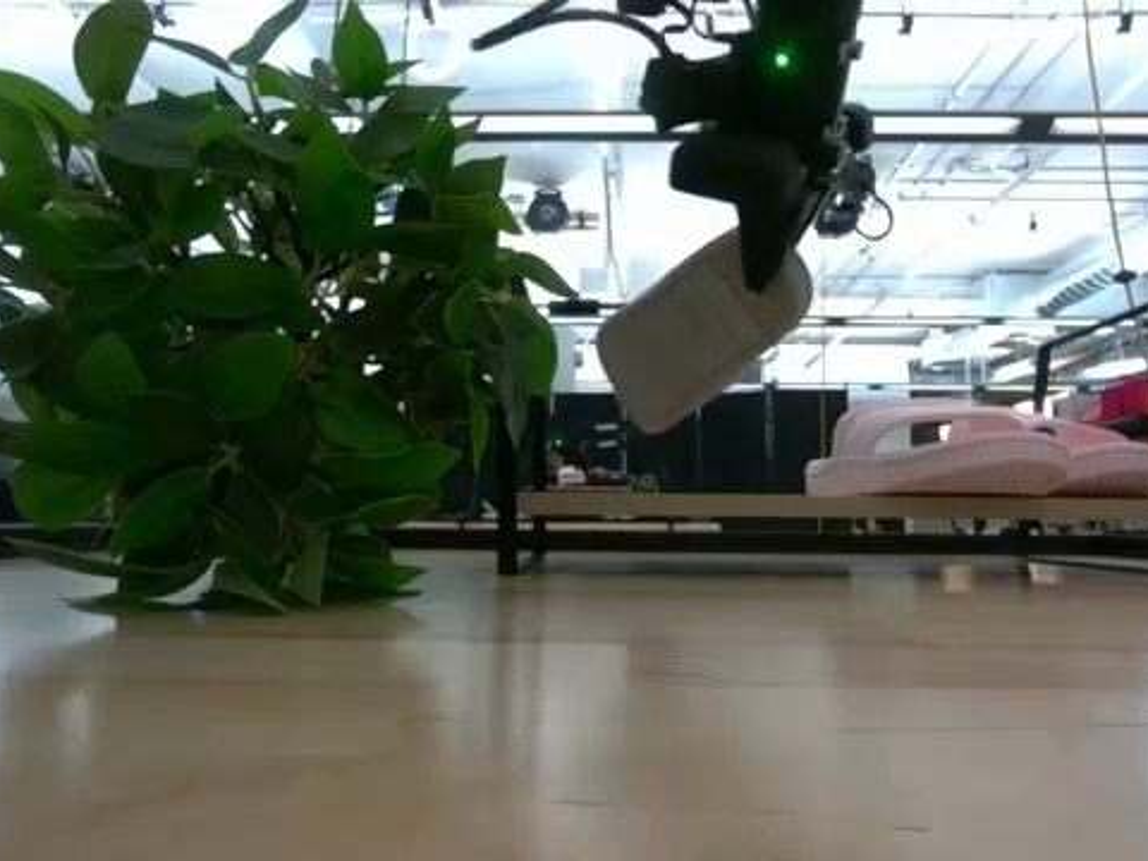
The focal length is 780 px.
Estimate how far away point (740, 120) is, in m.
0.433
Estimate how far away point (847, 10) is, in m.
0.397
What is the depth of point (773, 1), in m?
0.399
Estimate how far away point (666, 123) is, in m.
0.458
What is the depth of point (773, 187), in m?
0.376
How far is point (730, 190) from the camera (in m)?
0.386
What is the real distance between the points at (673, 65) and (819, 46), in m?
0.077
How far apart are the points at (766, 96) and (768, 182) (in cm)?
7.7
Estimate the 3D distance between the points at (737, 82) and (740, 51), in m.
0.016
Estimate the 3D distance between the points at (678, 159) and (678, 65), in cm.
6.8
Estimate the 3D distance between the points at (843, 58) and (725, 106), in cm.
6.5
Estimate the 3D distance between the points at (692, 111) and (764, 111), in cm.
4.5
